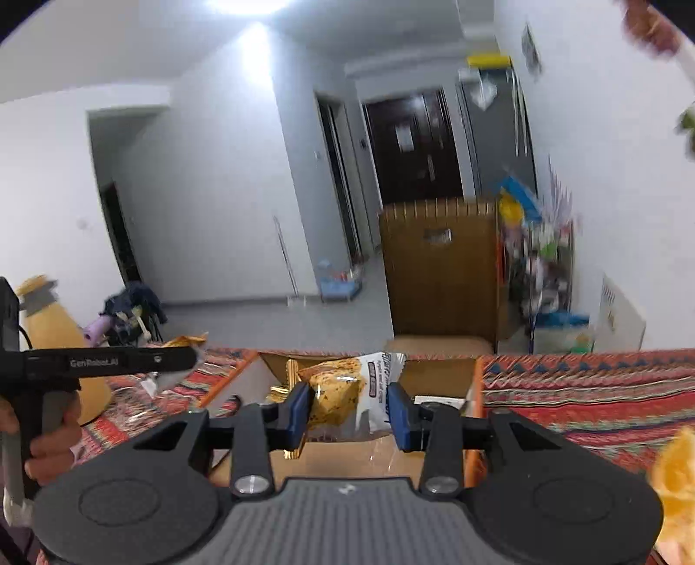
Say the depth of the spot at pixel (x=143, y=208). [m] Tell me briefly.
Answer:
Looking through the camera, the spot at pixel (x=143, y=208) is about 3.28 m away.
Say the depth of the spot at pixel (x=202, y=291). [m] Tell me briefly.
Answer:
Looking through the camera, the spot at pixel (x=202, y=291) is about 3.46 m away.
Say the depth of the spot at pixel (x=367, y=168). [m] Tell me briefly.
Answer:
Looking through the camera, the spot at pixel (x=367, y=168) is about 4.14 m away.
